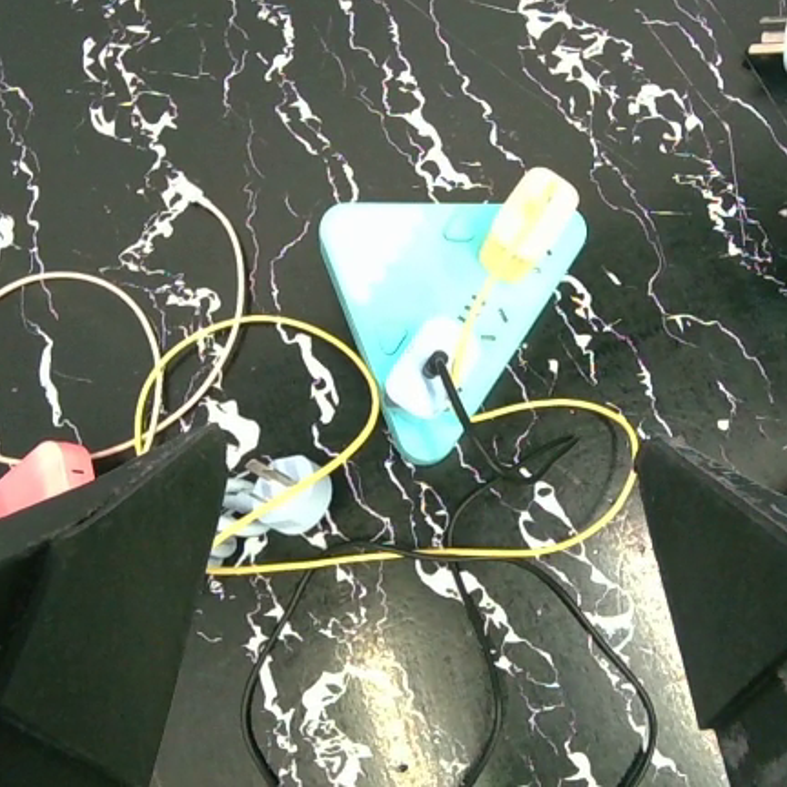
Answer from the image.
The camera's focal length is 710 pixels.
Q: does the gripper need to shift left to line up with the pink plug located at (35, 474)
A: Yes.
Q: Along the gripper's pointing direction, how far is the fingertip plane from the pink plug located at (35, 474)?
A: 9.4 cm.
